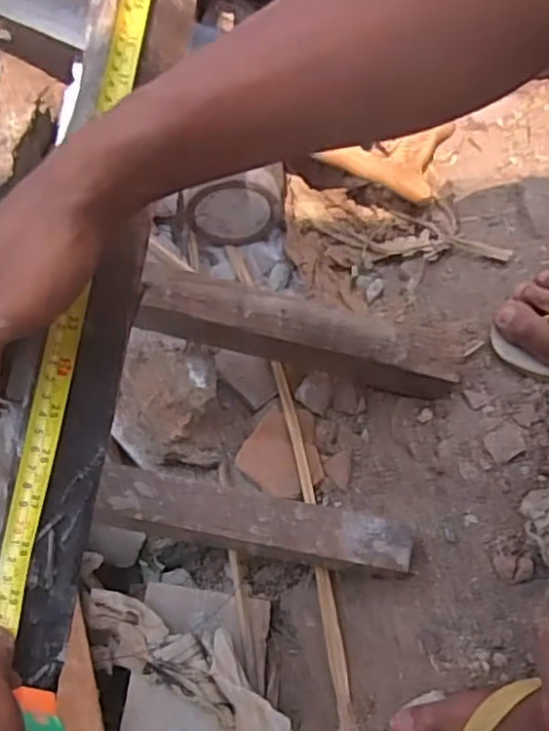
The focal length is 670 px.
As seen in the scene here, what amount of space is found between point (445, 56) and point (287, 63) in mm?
62

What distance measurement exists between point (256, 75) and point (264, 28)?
0.057ft

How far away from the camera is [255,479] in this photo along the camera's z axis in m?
0.59

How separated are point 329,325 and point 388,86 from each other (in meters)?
0.27

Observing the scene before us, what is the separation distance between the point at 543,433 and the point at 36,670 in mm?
436

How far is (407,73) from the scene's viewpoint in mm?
305

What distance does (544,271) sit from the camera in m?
0.61

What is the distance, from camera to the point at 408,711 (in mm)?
462

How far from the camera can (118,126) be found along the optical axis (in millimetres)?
298

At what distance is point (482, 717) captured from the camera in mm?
439

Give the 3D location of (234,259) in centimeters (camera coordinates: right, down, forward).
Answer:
(-4.5, -9.6, 73.6)

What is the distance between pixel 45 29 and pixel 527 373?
509 millimetres

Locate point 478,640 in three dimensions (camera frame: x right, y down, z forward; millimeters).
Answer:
(159, 219, 500)

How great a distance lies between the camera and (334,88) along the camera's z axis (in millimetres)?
304

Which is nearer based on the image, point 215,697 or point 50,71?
point 215,697

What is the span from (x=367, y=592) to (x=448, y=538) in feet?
0.26

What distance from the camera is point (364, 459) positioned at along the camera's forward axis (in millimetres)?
619

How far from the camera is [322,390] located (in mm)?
655

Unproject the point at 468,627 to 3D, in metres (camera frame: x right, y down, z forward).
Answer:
(0.153, 0.211, 0.506)
